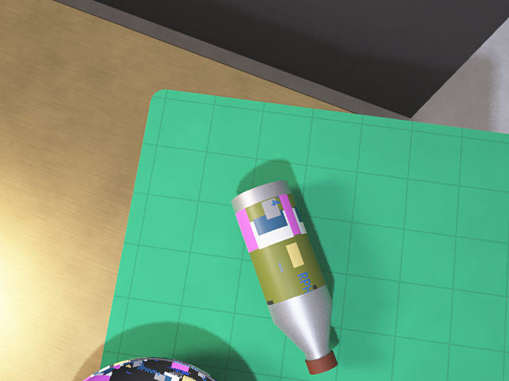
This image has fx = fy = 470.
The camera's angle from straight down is 11 deg.
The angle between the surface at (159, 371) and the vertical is 50 deg.
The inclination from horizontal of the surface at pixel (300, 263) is 22 deg.
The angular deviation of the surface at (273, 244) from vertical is 77 deg.
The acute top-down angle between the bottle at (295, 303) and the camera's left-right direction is 70 deg.
